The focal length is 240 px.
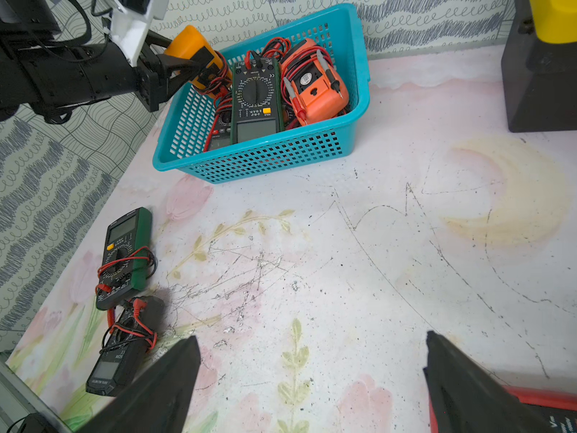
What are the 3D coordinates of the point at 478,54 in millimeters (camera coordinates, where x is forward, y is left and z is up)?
(380, -321, 255)

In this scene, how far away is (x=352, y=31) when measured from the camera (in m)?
0.359

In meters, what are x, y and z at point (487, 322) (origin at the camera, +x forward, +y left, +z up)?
(0.240, -0.209, -0.104)

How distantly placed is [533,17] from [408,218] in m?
0.223

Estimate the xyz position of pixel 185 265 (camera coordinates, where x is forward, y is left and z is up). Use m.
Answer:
(0.436, 0.176, -0.078)

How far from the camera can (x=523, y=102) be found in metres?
0.262

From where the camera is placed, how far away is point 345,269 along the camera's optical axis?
1.057 feet

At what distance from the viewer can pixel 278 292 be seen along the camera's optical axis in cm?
34.7

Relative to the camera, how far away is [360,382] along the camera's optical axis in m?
0.265

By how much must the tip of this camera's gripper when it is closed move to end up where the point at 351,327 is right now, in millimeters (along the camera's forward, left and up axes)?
(195, -69, -76)

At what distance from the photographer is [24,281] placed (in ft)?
1.820

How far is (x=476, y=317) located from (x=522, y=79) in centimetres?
26.3

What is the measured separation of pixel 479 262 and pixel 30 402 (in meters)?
0.703

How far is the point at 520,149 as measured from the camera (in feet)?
0.964

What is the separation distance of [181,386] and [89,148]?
2.336ft

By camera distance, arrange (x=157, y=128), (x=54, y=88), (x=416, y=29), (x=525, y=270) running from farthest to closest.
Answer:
(x=157, y=128), (x=416, y=29), (x=54, y=88), (x=525, y=270)

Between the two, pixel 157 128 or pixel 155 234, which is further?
pixel 157 128

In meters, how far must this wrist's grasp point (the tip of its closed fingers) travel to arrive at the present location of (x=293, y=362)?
0.237

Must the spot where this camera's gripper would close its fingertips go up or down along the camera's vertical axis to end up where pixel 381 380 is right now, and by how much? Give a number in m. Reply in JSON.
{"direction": "down", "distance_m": 0.116}

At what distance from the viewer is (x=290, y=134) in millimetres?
316

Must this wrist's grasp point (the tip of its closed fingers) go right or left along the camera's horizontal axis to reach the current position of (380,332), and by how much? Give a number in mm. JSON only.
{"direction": "right", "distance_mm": 99}

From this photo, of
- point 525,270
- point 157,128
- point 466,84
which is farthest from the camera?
point 157,128

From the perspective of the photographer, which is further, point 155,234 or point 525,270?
point 155,234

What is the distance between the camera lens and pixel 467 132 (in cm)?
33.2

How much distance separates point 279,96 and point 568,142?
398 millimetres

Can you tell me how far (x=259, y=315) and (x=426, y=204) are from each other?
27.0cm

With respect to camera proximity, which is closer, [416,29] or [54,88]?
[54,88]
